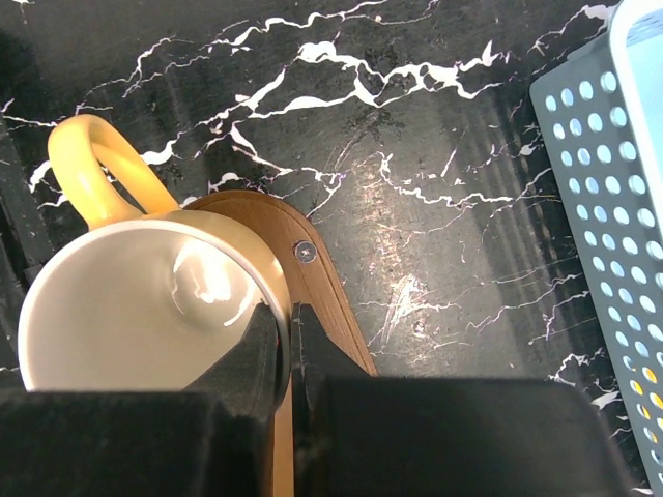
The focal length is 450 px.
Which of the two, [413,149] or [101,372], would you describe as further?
[413,149]

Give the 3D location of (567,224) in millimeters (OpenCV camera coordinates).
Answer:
(136, -14, 272)

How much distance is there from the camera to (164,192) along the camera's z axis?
15.7cm

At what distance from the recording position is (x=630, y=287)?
0.230 m

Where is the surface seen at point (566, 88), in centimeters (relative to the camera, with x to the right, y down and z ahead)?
(11.1, -7.6, 22.4)

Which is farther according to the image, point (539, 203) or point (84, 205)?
point (539, 203)

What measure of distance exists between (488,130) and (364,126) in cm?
7.1

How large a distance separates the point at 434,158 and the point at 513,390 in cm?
24.0

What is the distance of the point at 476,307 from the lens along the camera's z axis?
274 mm

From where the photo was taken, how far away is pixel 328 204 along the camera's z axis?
0.262 m

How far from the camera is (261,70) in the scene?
0.251 meters

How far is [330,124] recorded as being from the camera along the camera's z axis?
257mm

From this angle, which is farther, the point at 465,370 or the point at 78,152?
the point at 465,370

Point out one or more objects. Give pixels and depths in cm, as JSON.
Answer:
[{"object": "yellow mug", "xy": [133, 312], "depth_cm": 15.9}]

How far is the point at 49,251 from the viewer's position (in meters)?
0.257

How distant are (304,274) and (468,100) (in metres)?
0.135

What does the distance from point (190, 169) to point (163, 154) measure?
0.058 feet

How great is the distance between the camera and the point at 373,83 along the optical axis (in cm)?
25.6
